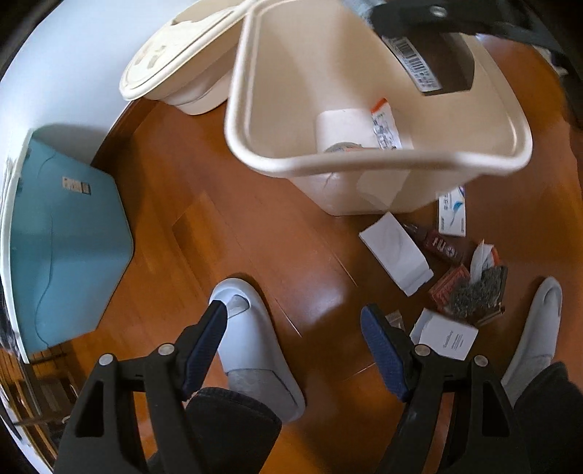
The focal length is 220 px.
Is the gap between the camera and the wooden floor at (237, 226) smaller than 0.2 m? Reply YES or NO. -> NO
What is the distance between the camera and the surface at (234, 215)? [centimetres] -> It's 40.7 cm away.
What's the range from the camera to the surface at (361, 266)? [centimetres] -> Somewhere near 33.9 cm.
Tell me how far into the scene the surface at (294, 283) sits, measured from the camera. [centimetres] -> I'd say 36.8 cm.
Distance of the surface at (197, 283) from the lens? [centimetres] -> About 42.4 cm.
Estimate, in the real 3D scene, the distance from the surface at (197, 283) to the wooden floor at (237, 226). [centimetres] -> It comes to 14.5 cm.
